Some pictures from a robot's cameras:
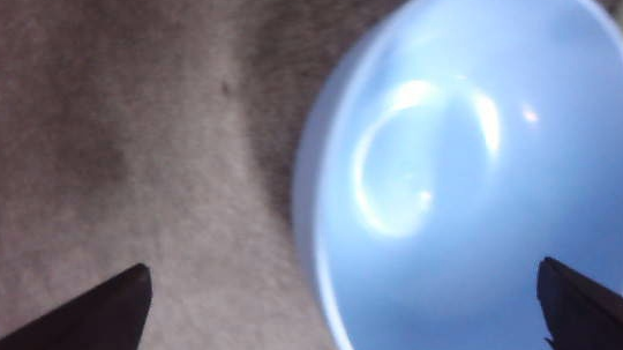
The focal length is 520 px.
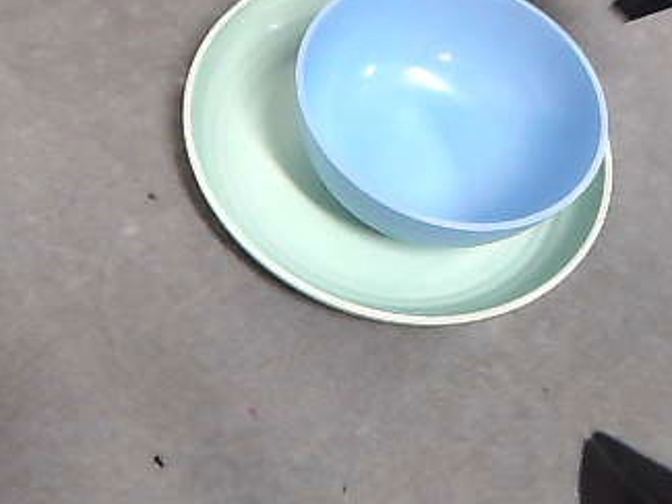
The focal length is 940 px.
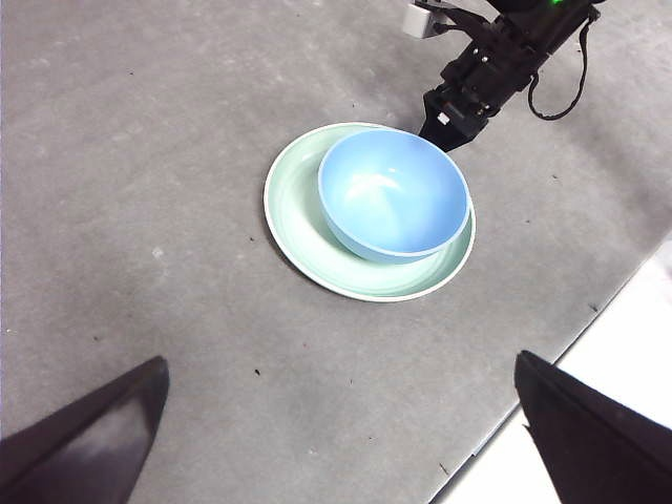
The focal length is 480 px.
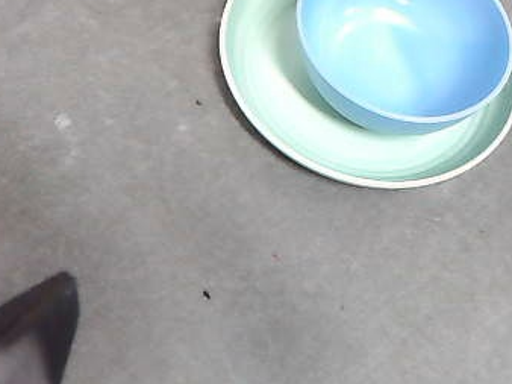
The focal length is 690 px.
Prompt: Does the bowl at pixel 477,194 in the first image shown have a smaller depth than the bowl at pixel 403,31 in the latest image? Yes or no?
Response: Yes.

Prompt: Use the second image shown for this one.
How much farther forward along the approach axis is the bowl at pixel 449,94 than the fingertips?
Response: Approximately 0.350 metres.

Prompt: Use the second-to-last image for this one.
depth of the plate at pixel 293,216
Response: Approximately 0.440 metres.

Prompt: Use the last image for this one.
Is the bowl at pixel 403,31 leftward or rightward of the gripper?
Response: Right.

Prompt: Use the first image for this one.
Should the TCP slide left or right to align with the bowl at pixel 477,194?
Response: Right.

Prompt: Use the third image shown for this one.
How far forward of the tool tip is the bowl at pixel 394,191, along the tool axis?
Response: Approximately 0.361 metres.

